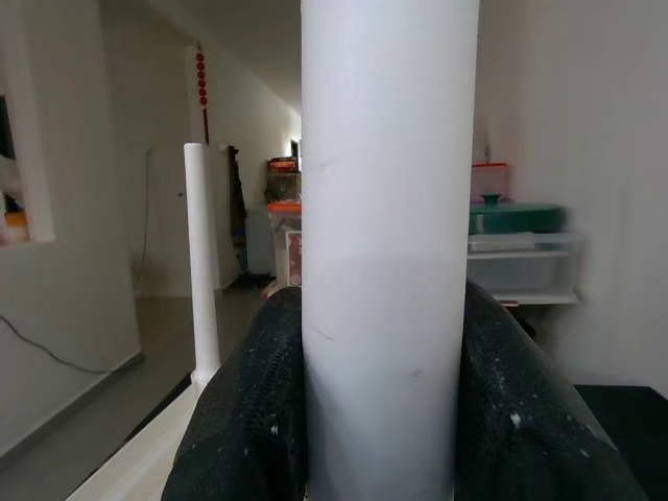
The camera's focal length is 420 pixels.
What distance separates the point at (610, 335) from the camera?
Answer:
0.861 meters
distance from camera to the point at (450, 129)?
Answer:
0.062 meters
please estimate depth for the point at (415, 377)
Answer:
0.065 meters
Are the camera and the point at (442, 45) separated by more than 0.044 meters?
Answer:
yes
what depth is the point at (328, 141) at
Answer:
0.064 meters
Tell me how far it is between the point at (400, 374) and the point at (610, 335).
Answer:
0.985 meters
